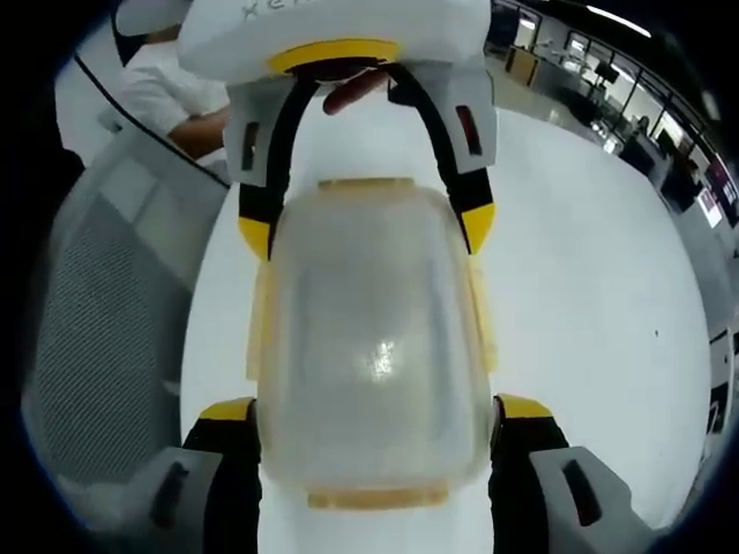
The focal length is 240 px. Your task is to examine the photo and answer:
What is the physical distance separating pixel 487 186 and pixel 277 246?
126 millimetres

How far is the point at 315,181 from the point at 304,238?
13.1 centimetres

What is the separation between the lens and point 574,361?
0.165 meters

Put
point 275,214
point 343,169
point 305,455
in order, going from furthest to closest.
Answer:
point 343,169 > point 275,214 > point 305,455

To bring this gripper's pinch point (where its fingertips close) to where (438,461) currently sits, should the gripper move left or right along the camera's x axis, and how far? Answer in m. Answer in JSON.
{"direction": "right", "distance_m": 0.022}

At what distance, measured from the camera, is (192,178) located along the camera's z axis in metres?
0.207

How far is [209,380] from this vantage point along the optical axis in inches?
6.42

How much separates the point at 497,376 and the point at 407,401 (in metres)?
0.092

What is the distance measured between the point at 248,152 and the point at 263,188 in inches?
0.87

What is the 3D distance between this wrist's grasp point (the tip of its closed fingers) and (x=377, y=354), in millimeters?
20

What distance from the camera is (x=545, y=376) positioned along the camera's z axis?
16.2 centimetres

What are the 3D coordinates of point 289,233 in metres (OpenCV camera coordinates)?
(-0.054, -0.033, 0.149)

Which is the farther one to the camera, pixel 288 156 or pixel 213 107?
pixel 213 107

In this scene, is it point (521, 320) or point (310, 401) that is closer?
point (310, 401)

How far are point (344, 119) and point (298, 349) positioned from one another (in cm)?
34.4

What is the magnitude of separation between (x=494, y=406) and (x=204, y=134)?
69.7cm

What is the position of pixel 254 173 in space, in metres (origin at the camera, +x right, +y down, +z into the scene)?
(-0.061, -0.057, 0.105)

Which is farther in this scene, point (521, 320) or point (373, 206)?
point (521, 320)

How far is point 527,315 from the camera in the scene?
0.608ft

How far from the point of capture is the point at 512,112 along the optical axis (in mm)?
368

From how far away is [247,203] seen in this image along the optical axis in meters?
0.121

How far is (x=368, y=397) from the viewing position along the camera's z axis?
120 millimetres

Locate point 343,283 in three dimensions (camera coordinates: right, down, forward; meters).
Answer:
(-0.018, -0.001, 0.147)

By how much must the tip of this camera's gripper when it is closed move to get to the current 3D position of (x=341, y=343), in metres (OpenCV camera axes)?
(-0.029, -0.023, 0.006)

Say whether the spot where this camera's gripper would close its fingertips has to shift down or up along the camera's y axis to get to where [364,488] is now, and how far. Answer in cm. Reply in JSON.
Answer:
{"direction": "down", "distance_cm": 4.7}

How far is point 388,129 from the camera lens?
11.72 inches

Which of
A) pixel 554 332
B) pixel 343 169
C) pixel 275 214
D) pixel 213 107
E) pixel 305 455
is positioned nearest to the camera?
pixel 305 455
